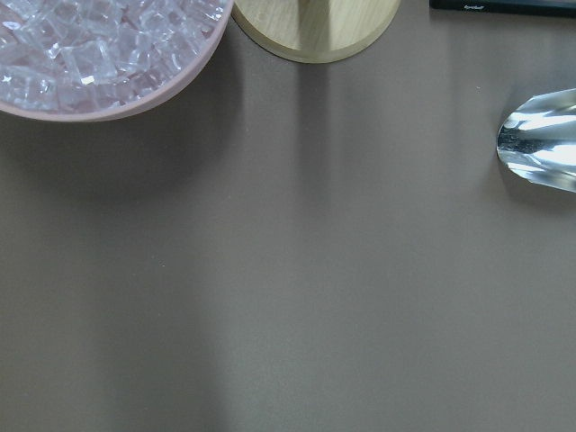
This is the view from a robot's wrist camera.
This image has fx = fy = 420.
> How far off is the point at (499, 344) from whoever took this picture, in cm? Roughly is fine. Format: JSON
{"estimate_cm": 36}
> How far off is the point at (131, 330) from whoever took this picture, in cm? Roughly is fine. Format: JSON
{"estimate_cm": 33}
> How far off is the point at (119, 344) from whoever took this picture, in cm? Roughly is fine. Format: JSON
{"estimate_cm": 33}
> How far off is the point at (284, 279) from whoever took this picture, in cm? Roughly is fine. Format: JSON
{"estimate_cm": 34}
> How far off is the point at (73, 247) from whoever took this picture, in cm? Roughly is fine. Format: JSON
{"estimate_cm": 33}
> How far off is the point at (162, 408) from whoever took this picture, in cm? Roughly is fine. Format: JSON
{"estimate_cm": 33}
